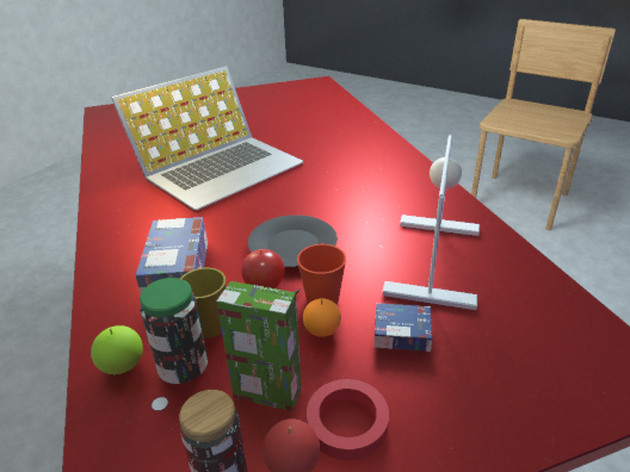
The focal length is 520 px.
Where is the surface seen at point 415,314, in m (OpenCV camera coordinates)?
(0.161, 0.124, 0.833)

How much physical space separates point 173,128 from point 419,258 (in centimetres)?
71.2

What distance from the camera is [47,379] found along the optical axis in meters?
1.83

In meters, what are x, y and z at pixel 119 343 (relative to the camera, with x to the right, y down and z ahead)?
(-0.278, 0.154, 0.757)

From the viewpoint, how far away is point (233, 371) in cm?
71.1

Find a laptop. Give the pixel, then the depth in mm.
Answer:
(198, 140), 1360 mm

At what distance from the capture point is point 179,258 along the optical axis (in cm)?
91.7

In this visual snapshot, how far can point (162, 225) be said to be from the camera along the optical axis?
1.00m

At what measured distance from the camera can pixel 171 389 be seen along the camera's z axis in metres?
0.76

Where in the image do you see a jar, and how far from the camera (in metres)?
[173, 330], 0.705 metres

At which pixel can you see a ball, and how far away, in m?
(452,173), 0.908 m

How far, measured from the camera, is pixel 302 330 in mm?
851

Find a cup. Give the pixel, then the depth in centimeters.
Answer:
(321,262), 90.9 centimeters

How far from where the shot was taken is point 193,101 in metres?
1.35

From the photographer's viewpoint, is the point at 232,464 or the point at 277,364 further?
the point at 277,364

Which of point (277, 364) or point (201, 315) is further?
point (201, 315)

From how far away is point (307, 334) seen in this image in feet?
2.77

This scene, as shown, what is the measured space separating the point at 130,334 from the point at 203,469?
0.27 metres

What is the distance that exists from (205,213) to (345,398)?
57.6 centimetres

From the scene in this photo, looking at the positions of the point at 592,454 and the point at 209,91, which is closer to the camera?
the point at 592,454

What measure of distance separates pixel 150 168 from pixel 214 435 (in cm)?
87.4
